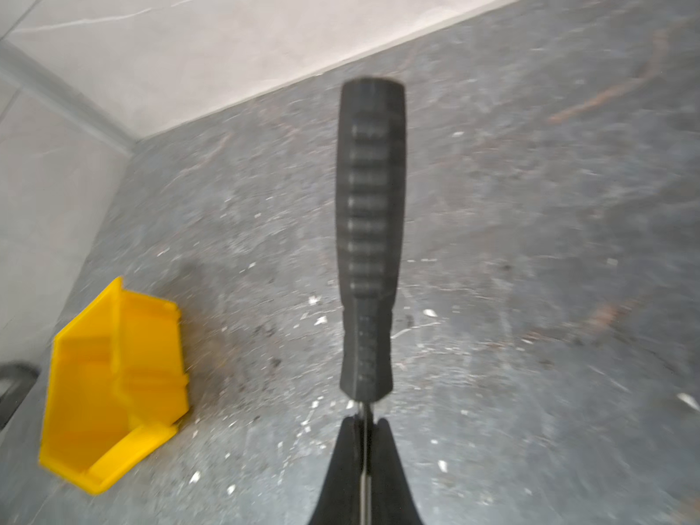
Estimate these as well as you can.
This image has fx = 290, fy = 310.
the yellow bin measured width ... 16 centimetres
